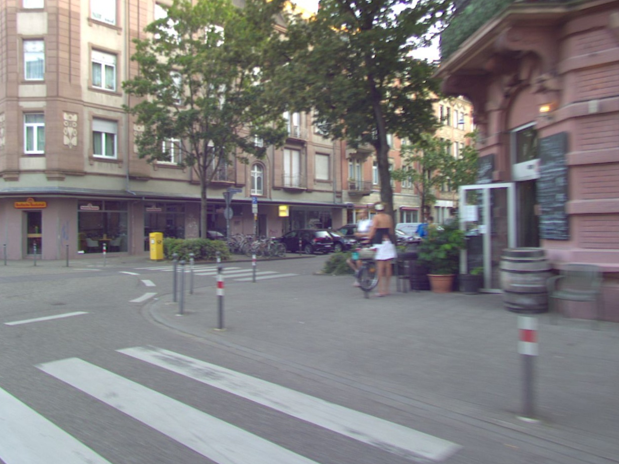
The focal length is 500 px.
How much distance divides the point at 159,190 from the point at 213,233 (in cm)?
608

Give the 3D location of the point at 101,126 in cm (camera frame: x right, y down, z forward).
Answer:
(-1091, -538, 2500)

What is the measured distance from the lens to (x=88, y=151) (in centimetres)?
2426

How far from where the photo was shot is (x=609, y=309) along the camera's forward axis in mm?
7441

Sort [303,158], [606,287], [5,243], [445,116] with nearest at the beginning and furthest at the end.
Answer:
[606,287] → [445,116] → [5,243] → [303,158]

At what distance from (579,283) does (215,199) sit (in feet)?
82.1

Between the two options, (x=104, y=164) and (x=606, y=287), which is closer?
(x=606, y=287)

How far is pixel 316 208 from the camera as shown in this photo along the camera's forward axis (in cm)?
3855

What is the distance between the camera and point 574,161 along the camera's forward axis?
7.86m

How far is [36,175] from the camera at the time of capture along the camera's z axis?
2286 cm

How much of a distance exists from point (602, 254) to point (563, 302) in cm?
89

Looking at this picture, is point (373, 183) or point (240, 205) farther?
point (373, 183)

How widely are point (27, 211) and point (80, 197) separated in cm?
285

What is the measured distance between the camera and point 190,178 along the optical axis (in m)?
29.3

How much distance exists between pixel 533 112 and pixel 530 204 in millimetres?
1798

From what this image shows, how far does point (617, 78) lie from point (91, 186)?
22.7m

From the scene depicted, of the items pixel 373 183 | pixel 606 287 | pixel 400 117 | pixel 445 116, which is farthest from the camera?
pixel 373 183

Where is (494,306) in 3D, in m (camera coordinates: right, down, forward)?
(2.94, 1.17, 8.61)

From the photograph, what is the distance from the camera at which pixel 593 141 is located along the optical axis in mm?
7778

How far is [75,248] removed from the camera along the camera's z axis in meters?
23.5

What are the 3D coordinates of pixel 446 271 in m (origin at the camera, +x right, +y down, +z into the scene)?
(2.73, 0.76, 10.64)

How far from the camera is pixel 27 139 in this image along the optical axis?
2324 centimetres

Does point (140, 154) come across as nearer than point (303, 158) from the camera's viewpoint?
Yes
